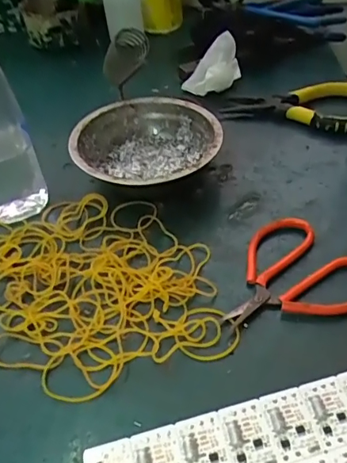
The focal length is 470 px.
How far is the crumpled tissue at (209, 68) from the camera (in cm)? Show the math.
Edges: (229, 32), (186, 91)
Physical span ≈ 8.0 cm
Apparent span = √((229 - 186)² + (91 - 32)²) = 73 px
Distance = focal length × physical span / apparent span = 470 × 8.0 / 73 = 51.5 cm
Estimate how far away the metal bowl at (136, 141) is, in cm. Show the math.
Edges: (67, 144), (223, 143)
Physical span ≈ 13.8 cm
Apparent span = √((223 - 67)² + (144 - 143)²) = 156 px
Distance = focal length × physical span / apparent span = 470 × 13.8 / 156 = 41.6 cm
